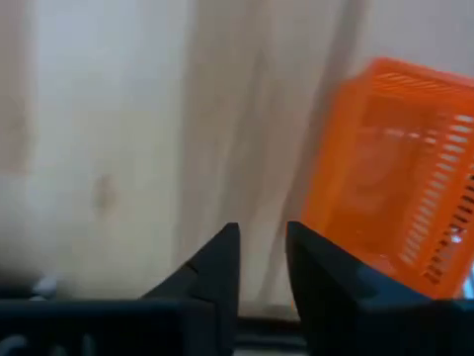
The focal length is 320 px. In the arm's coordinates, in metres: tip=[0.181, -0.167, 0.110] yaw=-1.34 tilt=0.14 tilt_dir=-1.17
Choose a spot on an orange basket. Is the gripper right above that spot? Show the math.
Orange basket: pixel (433, 132)
Where the gripper would land: (223, 152)
Offset right in the picture: about 0.152 m
Offset up in the picture: about 0.013 m
Picture right, in the arm's axes = (cos(yaw), sin(yaw)) = (cos(-1.34), sin(-1.34)) = (0.229, -0.973)
Picture up, in the arm's axes = (-sin(yaw), cos(yaw)) = (0.973, 0.229)
Move = offset right * picture right + offset up * picture up = 0.152 * (0.229, -0.973) + 0.013 * (0.973, 0.229) = (0.047, -0.145) m
Target = tip + move = (0.181, -0.167) + (0.047, -0.145) = (0.228, -0.312) m
Distance to move = sqrt(0.047^2 + (-0.145)^2) = 0.152 m
Lined up (within 0.02 m)? 0.152 >= 0.02, so no
